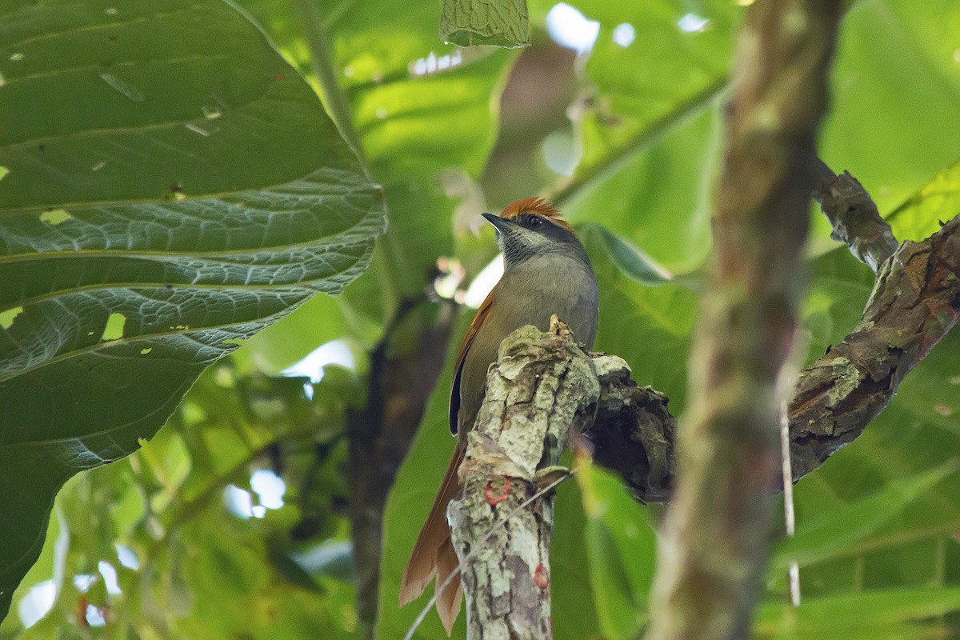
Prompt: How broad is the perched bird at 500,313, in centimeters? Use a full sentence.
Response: Side to side, the width of the perched bird at 500,313 is about 4.6 centimeters.

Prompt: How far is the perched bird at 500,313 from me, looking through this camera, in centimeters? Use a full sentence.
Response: The camera sees the perched bird at 500,313 at a depth of 50.8 centimeters.

